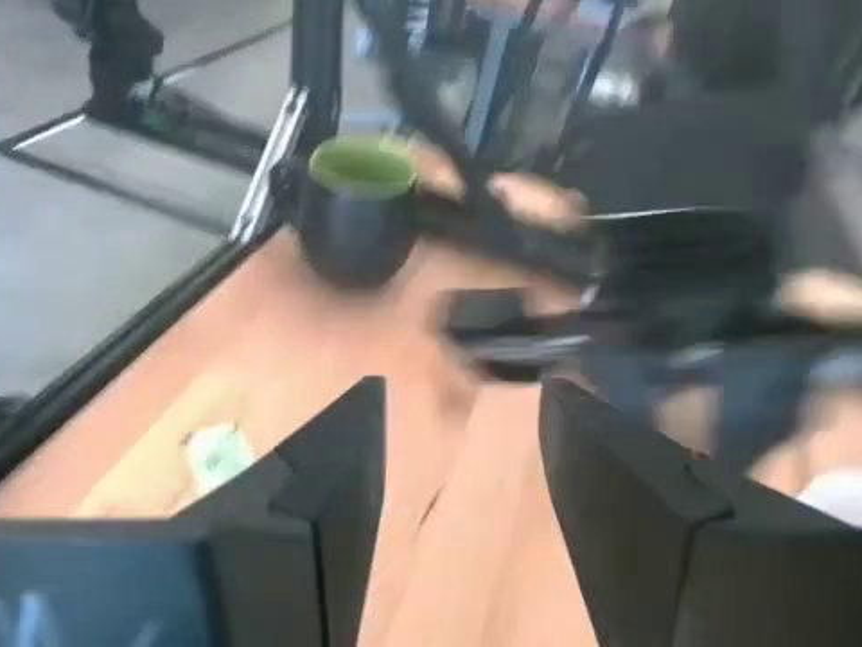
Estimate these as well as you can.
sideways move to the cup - Left: 2.0 inches.
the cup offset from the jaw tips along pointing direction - 14.0 inches.
